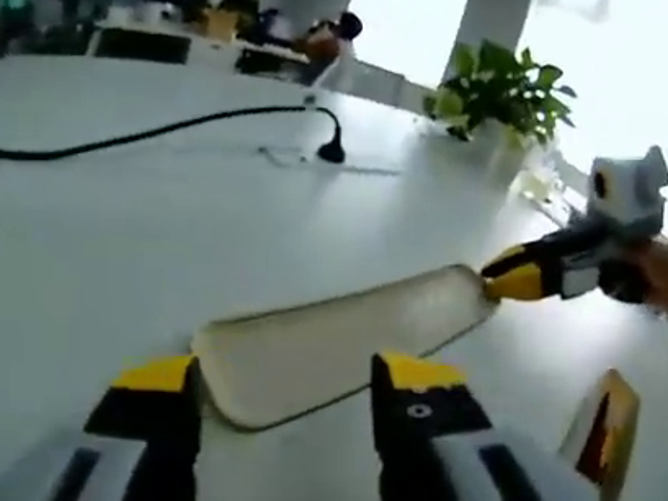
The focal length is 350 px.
measured depth of the point at column 541, row 28 - 1.8 m.
measured depth of the point at column 296, row 2 - 4.1 m.
measured depth of the point at column 173, row 77 - 0.6 m.
measured depth of the point at column 185, row 57 - 2.2 m.
measured depth of the point at column 105, row 64 - 0.5 m.
measured depth of the point at column 536, row 12 - 1.8 m.
